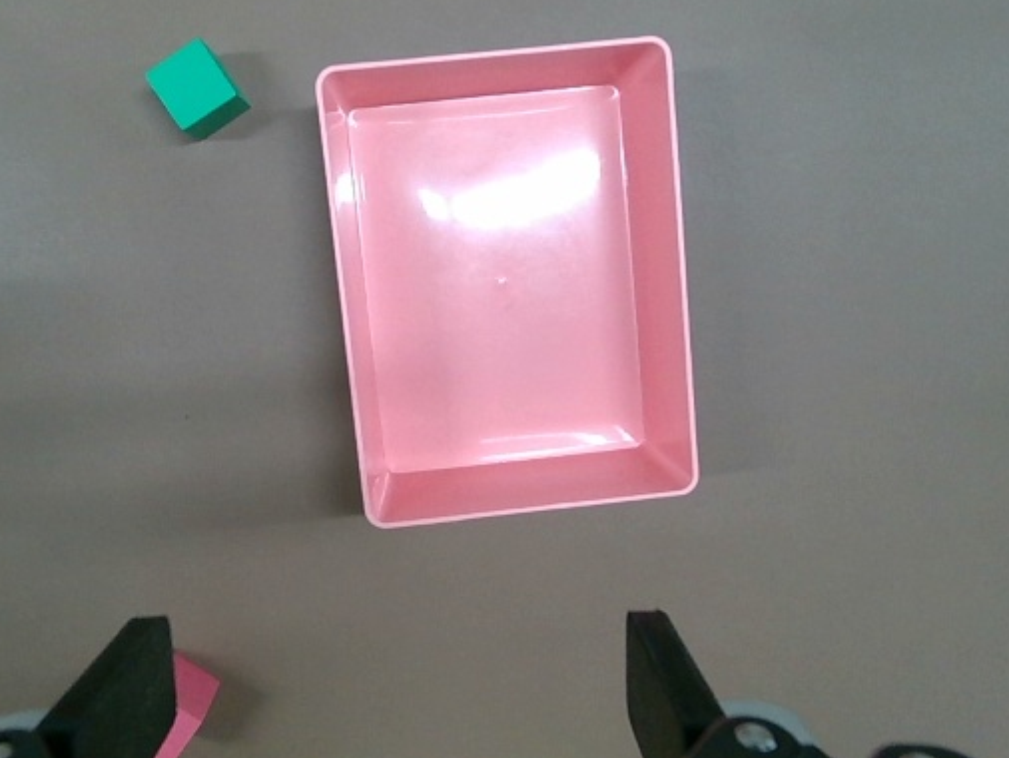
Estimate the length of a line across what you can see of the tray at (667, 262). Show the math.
Physical size ≈ 32.7 cm
Edges: (491, 55), (537, 509)
Size in the image = √((537 − 491)² + (509 − 55)²) = 456 px
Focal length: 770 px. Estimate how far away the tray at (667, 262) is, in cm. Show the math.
Distance from the camera = focal length × physical size ÷ size in the image = 770 × 32.7 ÷ 456 = 55.2 cm
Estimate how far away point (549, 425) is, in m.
0.646
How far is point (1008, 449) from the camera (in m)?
0.660
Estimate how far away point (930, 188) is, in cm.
63.0
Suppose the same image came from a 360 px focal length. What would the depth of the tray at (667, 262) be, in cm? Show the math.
Distance from the camera = focal length × physical size ÷ size in the image = 360 × 32.7 ÷ 456 = 25.8 cm
